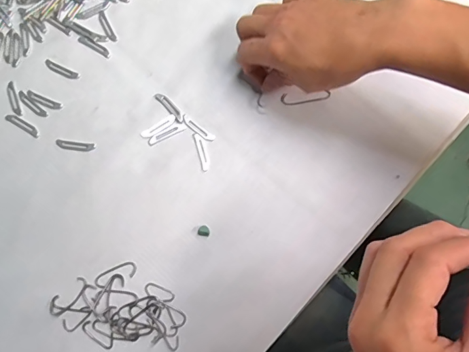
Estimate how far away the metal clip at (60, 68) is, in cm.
36.4
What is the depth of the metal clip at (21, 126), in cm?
35.0
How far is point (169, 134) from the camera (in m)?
0.347
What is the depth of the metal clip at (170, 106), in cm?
35.5
